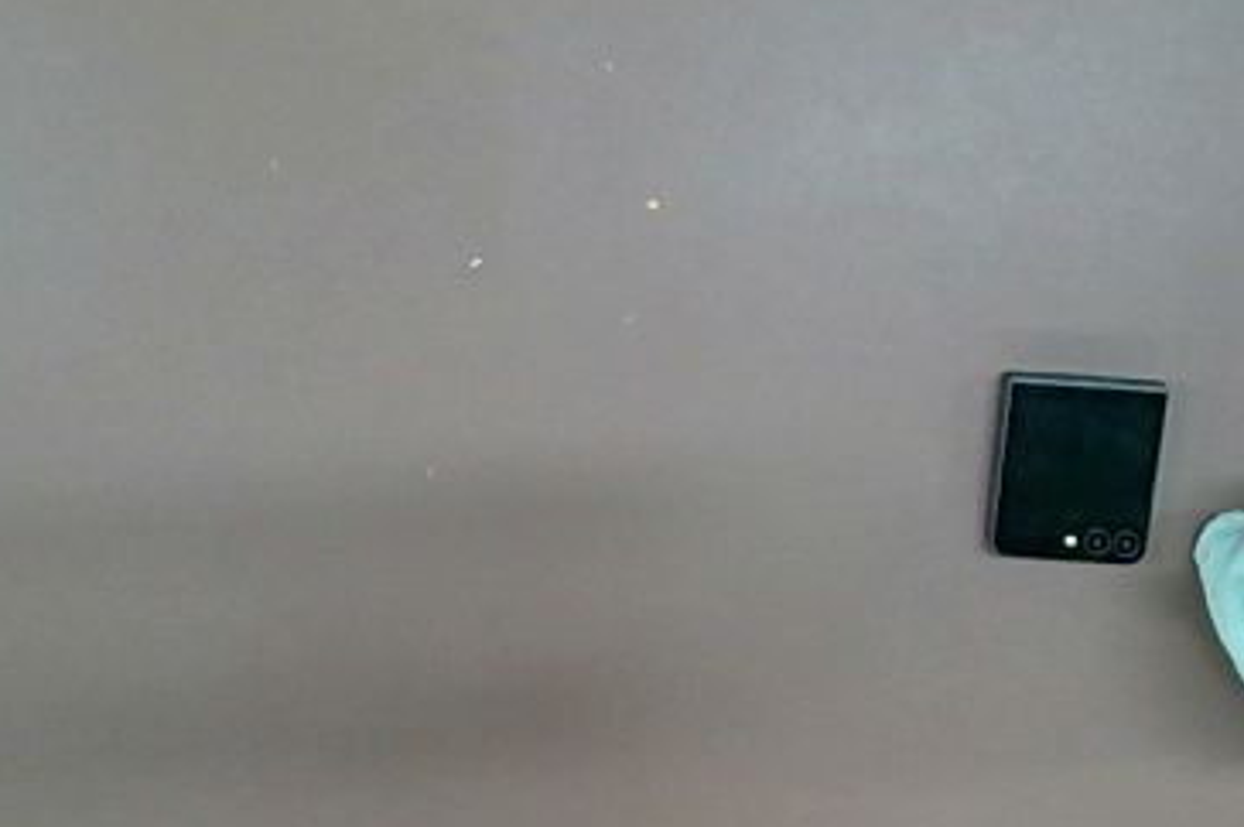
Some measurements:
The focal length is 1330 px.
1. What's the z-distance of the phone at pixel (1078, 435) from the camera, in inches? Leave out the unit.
23.3
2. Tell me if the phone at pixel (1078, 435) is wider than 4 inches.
No.
